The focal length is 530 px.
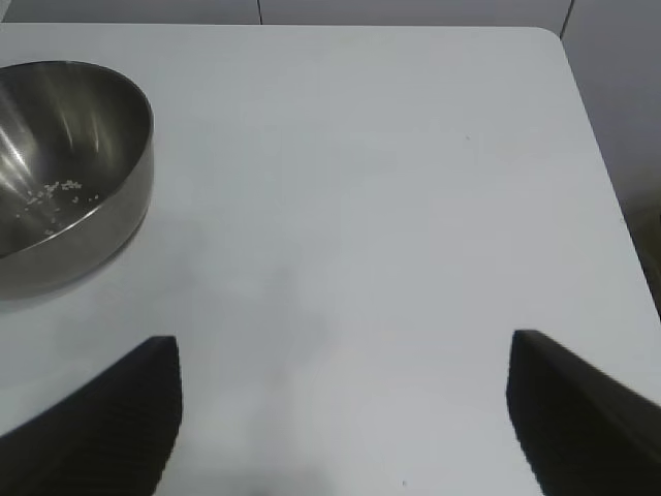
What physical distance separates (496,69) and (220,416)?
1.502ft

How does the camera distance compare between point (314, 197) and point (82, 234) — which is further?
point (314, 197)

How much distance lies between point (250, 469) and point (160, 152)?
1.026ft

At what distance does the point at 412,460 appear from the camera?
324 millimetres

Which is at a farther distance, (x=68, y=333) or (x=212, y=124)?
(x=212, y=124)

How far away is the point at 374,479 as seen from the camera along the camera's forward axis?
316mm

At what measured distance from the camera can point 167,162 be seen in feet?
1.639

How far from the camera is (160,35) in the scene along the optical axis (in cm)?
63.6

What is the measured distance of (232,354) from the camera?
0.371 meters

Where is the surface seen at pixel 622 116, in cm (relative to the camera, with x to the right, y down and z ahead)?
(42.7, -17.8, 79.2)

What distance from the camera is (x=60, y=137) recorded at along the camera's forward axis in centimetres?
47.1

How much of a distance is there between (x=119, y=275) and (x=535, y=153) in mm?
383

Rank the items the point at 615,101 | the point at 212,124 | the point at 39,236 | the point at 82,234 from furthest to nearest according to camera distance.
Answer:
the point at 615,101
the point at 212,124
the point at 39,236
the point at 82,234

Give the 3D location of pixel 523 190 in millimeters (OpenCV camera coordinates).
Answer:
(168, -41, 471)

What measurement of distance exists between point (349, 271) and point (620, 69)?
22.03 inches

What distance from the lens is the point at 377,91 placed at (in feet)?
1.841

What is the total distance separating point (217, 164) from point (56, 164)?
13.8 cm

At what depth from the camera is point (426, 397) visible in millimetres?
351

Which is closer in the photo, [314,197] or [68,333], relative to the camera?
[68,333]

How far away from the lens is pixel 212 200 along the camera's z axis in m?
0.468

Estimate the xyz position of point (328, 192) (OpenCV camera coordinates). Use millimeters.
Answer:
(-4, -39, 473)

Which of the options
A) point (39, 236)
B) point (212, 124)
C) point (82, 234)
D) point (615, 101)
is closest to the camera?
point (82, 234)

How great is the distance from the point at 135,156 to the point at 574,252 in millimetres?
367
